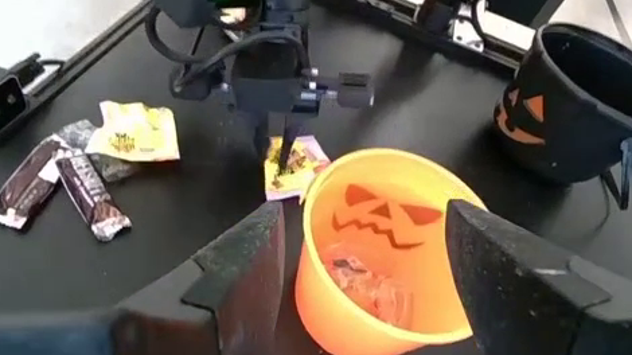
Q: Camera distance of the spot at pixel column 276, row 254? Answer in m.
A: 0.093 m
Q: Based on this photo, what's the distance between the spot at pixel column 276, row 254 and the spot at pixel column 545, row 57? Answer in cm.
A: 46.1 cm
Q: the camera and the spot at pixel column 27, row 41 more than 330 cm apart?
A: no
